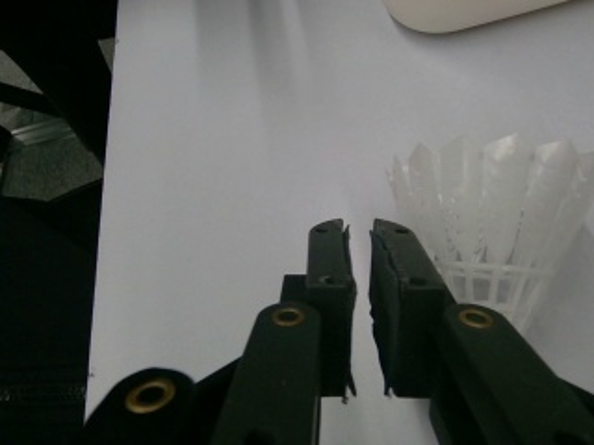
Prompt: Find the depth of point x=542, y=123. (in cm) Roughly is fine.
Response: Depth: 16 centimeters.

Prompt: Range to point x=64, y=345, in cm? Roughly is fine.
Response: Roughly 22 centimeters.

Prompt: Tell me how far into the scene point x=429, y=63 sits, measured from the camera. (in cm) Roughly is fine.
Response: 19 centimeters.

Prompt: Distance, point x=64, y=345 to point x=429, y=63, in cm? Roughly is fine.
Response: My estimate is 24 centimeters.

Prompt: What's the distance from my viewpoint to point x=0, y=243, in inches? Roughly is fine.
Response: Approximately 10 inches.

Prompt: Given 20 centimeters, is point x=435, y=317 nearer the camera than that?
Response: Yes.

